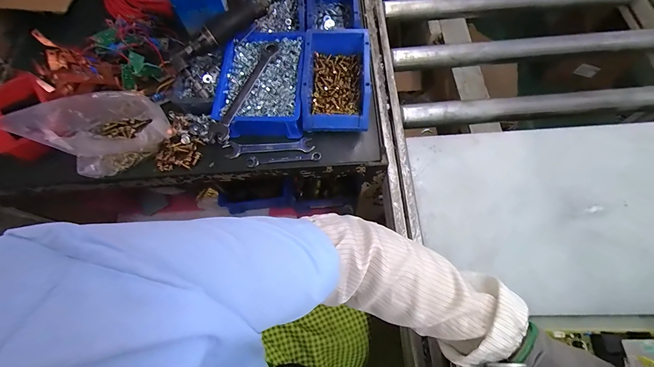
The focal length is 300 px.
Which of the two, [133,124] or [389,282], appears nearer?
[389,282]

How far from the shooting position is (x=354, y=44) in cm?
56.3

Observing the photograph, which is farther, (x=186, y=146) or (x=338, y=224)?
(x=186, y=146)

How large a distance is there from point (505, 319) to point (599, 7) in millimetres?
1505

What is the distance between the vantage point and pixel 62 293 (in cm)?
13.9

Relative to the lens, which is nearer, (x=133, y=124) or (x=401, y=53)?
(x=133, y=124)

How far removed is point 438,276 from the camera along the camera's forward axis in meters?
0.316

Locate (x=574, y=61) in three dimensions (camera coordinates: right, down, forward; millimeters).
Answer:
(1061, -524, 1297)

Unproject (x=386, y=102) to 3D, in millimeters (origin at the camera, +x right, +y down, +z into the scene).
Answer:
(116, -158, 590)

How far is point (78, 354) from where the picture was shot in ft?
0.439

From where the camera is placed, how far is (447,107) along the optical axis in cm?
58.5

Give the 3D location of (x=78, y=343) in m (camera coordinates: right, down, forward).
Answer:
(-0.111, 0.072, 0.135)

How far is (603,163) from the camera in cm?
52.2

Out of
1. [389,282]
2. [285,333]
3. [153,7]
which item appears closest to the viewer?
[389,282]

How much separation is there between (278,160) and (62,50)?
18.90 inches

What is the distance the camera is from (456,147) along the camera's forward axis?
540 mm

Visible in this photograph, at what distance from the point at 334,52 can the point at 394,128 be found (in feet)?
0.600

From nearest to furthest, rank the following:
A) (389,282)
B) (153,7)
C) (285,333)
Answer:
(389,282) → (285,333) → (153,7)

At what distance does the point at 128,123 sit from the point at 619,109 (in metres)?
0.925

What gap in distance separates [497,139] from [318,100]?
333mm

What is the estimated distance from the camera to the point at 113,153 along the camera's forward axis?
1.634ft

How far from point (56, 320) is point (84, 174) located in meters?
0.487

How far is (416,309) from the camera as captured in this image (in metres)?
0.311
